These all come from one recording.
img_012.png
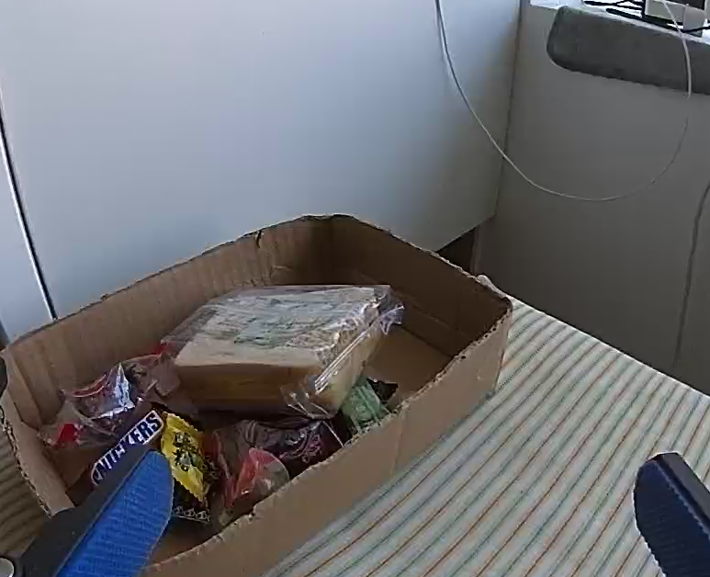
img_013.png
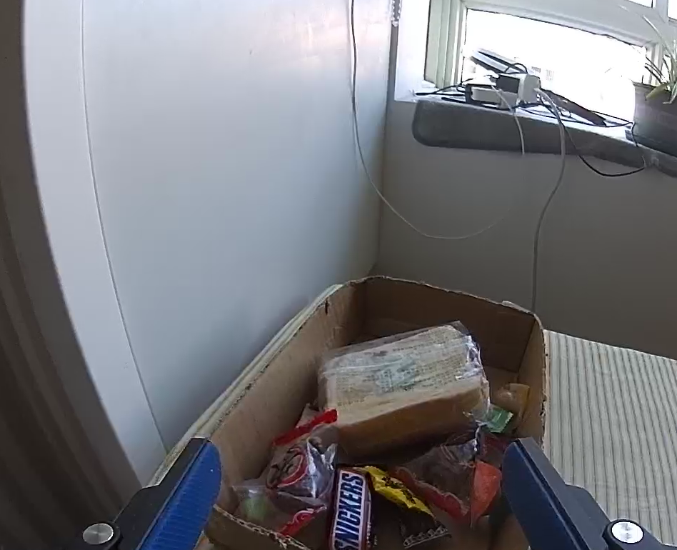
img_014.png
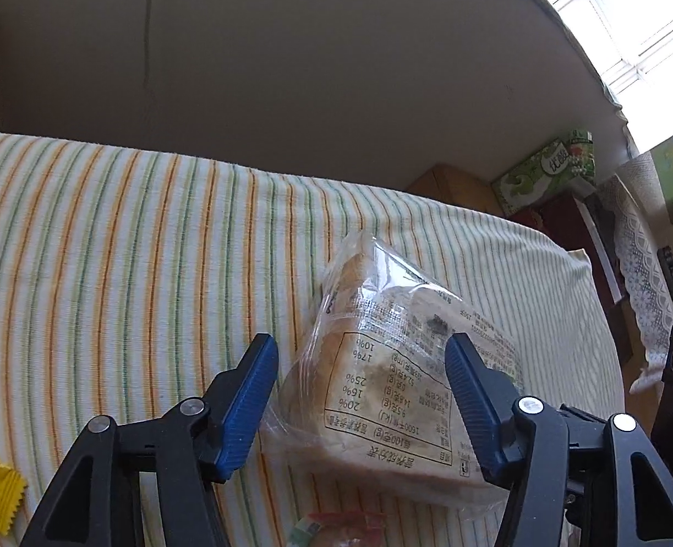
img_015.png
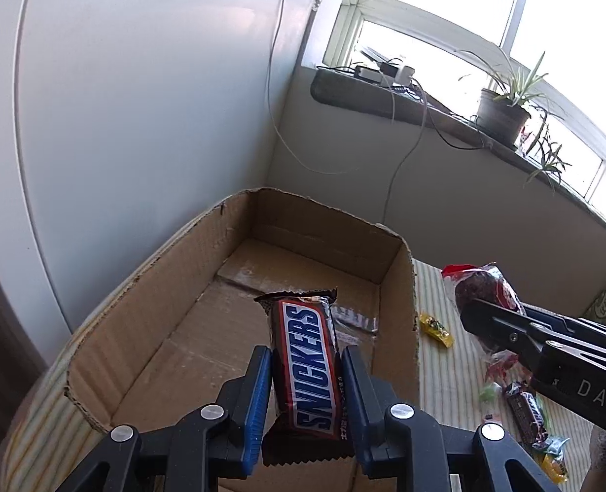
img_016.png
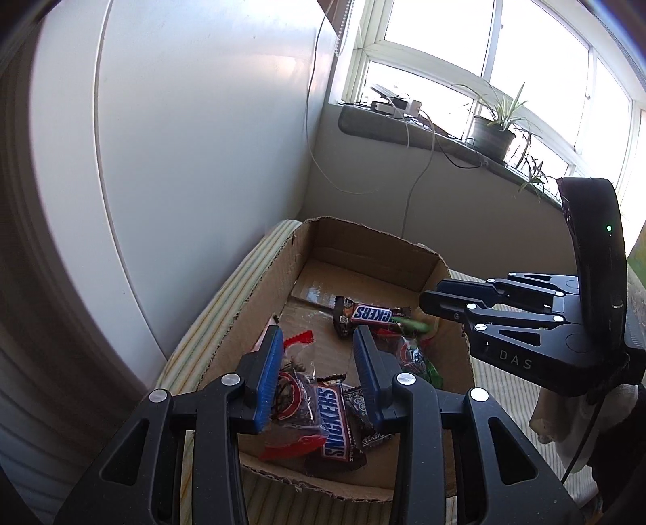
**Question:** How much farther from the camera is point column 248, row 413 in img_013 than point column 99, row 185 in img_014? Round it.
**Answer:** 14 centimetres

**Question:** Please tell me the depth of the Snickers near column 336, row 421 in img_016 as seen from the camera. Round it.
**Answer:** 14 centimetres

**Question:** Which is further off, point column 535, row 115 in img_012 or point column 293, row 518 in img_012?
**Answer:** point column 535, row 115 in img_012

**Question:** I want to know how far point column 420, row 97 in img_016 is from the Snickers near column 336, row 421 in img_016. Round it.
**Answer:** 150 centimetres

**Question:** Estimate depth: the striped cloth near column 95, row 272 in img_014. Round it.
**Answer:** 10 centimetres

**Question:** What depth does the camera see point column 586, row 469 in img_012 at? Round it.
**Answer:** 29 centimetres

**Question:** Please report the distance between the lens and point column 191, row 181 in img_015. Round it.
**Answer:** 36 centimetres

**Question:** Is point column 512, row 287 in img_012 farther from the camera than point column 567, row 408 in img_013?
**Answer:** yes

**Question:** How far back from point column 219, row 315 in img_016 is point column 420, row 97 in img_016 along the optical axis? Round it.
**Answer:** 83 centimetres

